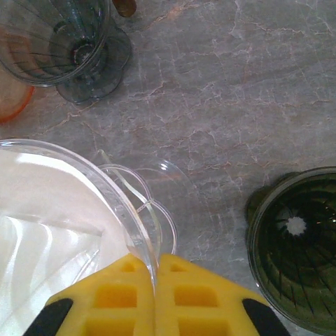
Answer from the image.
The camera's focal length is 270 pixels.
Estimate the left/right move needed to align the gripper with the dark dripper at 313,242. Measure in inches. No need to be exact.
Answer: 5 in to the right.
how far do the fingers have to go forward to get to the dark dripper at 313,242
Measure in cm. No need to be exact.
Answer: 12 cm.
